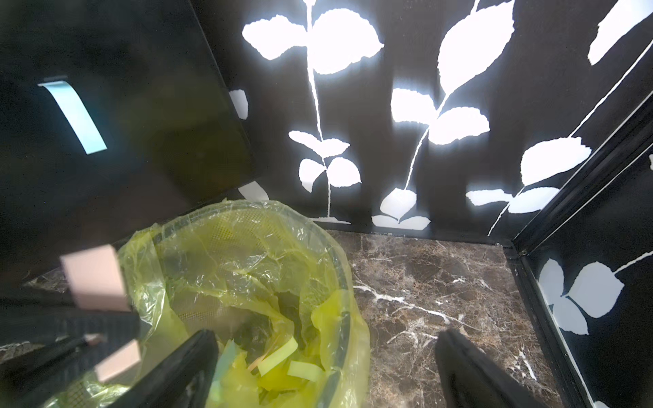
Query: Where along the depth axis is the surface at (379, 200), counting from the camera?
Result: 54.3 cm
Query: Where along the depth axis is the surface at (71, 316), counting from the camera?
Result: 11.2 cm
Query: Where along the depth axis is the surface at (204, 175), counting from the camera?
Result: 35.9 cm
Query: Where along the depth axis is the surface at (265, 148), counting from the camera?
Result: 48.9 cm
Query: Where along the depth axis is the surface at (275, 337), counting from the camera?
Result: 39.7 cm
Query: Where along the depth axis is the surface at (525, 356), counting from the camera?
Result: 39.1 cm
